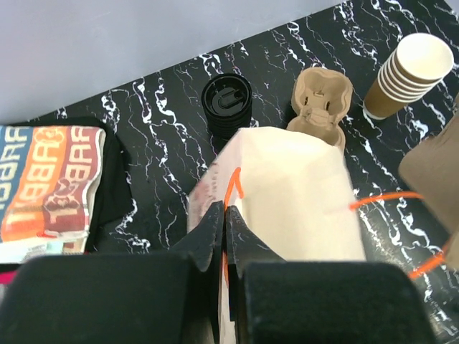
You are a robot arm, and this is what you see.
- I'm about to grab the takeout coffee. How wide is it? [mm]
- 86 mm
- I'm curious how long the takeout coffee is. [mm]
- 127 mm
- How far is the takeout coffee at pixel column 226, row 104 located from the orange-striped snack packet at pixel column 50, row 179? [mm]
- 341 mm
